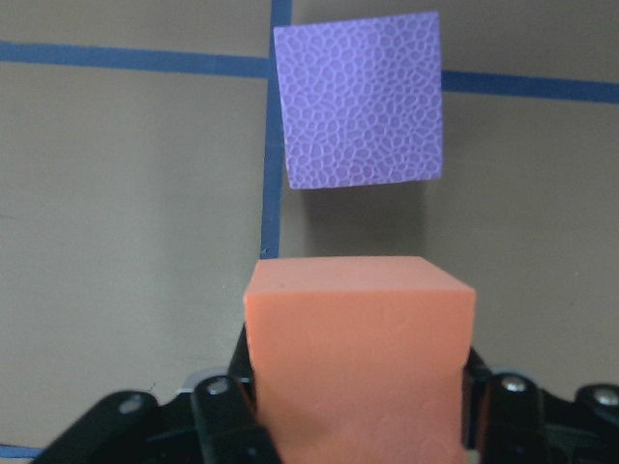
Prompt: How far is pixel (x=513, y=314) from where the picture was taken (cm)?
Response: Around 25.3cm

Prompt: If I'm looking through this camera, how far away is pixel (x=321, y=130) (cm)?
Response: Around 16.4cm

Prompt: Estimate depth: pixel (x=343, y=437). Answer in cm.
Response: Around 12.2cm

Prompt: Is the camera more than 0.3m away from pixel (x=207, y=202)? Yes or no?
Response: No

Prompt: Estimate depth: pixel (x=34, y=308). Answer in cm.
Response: Around 25.8cm

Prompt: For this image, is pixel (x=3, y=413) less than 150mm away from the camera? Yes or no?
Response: No

